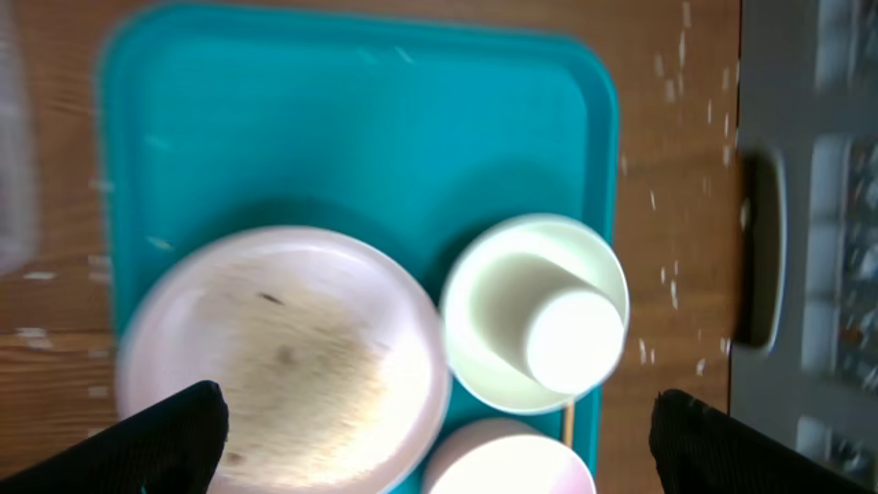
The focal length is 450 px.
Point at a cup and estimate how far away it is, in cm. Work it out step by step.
Location: (550, 324)
Edge pixels: (479, 282), (615, 364)
Span in pixels = √((615 - 479)² + (364 - 282)²) = 159 px
True span ≈ 8.5 cm
Depth = focal length · true span / span in pixels = 450 · 8.5 / 159 = 24.1 cm
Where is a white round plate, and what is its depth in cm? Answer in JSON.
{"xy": [546, 235], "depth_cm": 26.3}
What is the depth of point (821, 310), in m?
0.296
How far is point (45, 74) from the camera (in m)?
0.240
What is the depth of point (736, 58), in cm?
32.7
